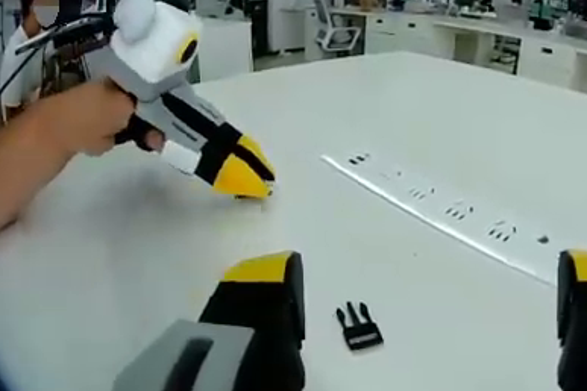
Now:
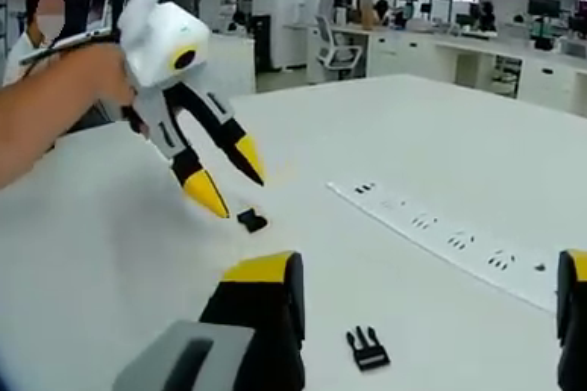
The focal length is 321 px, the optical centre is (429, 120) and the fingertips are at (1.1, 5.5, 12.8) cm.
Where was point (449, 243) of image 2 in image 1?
[448, 213]
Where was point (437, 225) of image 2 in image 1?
[435, 195]
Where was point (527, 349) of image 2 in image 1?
[528, 325]
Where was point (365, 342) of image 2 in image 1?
[357, 319]
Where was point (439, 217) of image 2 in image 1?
[436, 187]
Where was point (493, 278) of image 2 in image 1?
[493, 249]
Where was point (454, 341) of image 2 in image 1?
[451, 317]
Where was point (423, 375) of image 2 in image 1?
[418, 353]
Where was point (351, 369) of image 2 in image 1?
[341, 347]
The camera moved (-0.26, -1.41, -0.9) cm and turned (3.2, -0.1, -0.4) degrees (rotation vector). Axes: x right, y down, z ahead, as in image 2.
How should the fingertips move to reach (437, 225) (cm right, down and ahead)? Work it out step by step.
Match in image 1: (435, 195)
Lens distortion: too large to triangulate
Depth by eye ≈ 29.8 cm
Right of the camera ≈ 0.8 cm
Down from the camera ≈ 10.1 cm
From the fingertips = (right, down, depth) − fingertips = (0.8, 10.1, 29.8) − (1.1, 5.5, 12.8) = (-0.3, 4.6, 17.0) cm
Between the fingers? no
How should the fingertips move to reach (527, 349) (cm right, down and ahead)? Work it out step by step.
Match in image 1: (528, 325)
Lens distortion: too large to triangulate
Depth by eye ≈ 16.9 cm
Right of the camera ≈ 6.6 cm
Down from the camera ≈ 15.5 cm
From the fingertips = (right, down, depth) − fingertips = (6.6, 15.5, 16.9) − (1.1, 5.5, 12.8) = (5.5, 10.0, 4.1) cm
Between the fingers? no
